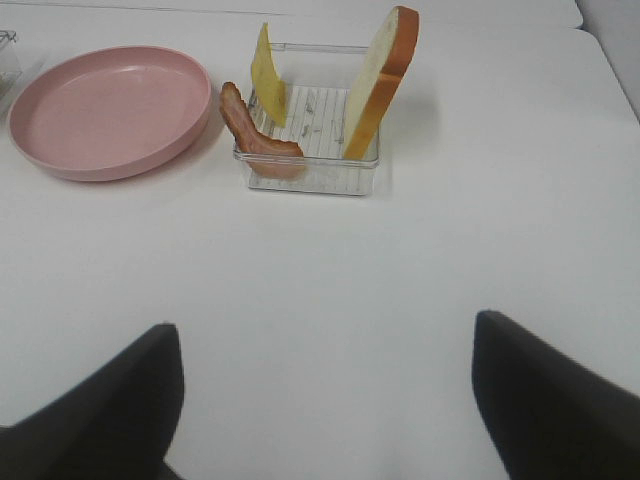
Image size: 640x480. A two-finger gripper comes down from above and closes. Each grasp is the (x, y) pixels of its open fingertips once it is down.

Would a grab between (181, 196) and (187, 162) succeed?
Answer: No

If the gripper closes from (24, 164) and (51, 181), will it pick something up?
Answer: No

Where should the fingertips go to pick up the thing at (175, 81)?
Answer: [[159, 119], [219, 142]]

